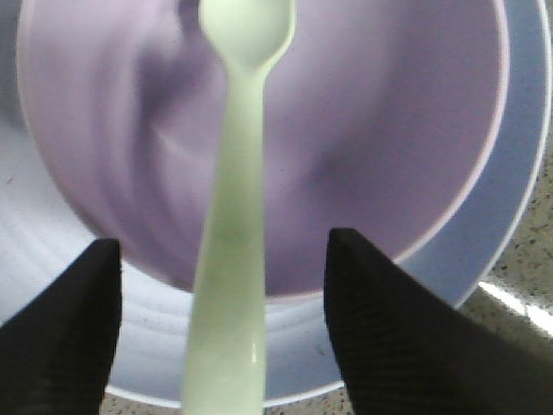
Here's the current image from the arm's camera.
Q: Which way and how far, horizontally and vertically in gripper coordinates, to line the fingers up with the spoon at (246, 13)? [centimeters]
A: 0.9 cm to the right, 4.7 cm up
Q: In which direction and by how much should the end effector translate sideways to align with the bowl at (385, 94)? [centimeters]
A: 5.5 cm to the right
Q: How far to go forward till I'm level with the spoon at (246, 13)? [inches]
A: 2.6 in
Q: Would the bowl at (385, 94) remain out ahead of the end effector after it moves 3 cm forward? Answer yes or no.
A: Yes
